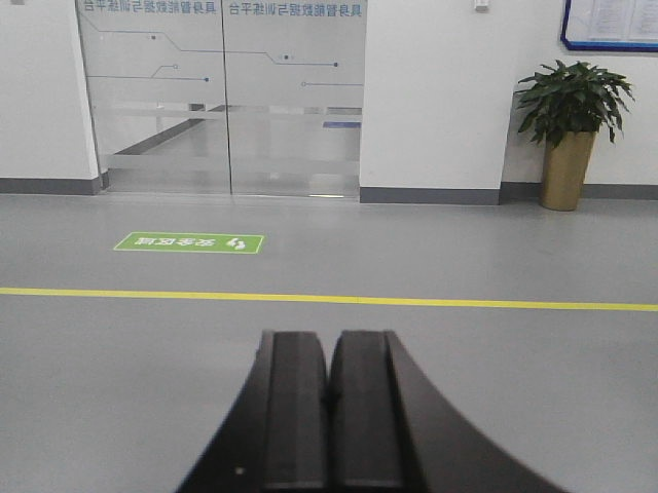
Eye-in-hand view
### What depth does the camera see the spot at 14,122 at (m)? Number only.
3.29

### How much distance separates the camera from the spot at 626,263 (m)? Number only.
2.44

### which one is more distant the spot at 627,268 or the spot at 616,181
spot at 616,181

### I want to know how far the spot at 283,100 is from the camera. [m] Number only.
3.29

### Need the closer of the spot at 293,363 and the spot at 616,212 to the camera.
spot at 293,363

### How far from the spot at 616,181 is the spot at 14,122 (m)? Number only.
4.03

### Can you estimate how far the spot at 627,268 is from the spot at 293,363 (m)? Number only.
2.67

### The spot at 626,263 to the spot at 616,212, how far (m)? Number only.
0.85

